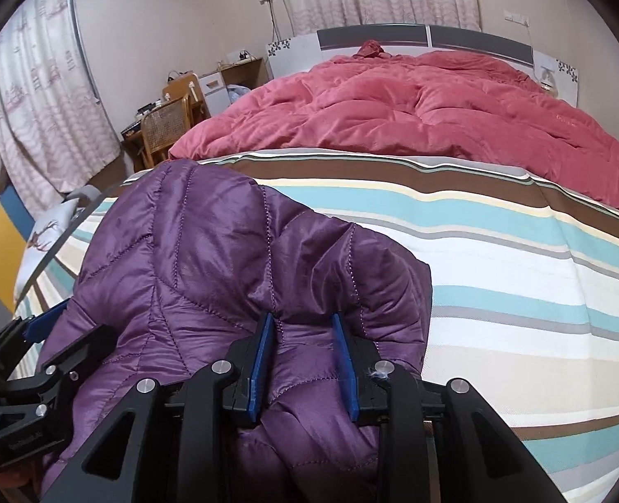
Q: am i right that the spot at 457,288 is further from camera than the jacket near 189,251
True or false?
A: true
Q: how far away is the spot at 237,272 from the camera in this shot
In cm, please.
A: The z-distance from the camera to the spot at 237,272 is 11.6 cm.
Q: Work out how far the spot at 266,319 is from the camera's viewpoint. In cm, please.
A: In camera coordinates, the spot at 266,319 has a depth of 10.7 cm.
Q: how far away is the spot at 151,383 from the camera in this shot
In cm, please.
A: From where the picture was taken, the spot at 151,383 is about 5.9 cm away.
